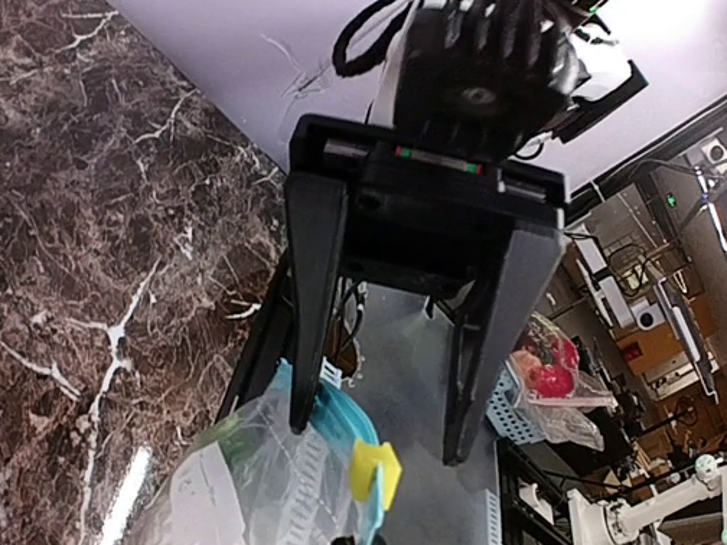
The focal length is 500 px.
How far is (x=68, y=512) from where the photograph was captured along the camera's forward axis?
0.254 meters

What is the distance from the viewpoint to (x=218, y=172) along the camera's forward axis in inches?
23.15

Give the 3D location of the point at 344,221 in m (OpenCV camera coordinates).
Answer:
(-0.006, -0.016, 0.152)

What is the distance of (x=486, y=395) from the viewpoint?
14.6 centimetres

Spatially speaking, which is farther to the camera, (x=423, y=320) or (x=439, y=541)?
(x=423, y=320)

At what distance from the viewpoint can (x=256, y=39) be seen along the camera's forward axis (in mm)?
674

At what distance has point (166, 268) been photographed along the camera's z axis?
0.442m

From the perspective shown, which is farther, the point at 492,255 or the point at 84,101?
the point at 84,101

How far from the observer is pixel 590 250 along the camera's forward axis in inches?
30.42

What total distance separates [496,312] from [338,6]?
64.1cm

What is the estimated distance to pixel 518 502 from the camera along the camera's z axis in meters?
0.720

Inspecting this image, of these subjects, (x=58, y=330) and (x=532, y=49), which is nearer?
(x=532, y=49)

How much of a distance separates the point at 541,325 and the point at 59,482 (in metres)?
0.778

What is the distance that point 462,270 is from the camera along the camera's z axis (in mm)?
197

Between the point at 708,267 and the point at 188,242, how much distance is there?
16.622ft

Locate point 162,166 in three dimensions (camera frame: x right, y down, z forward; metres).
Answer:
(-0.222, -0.119, 0.510)

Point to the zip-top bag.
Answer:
(230, 522)

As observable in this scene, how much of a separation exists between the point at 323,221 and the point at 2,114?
0.404 metres
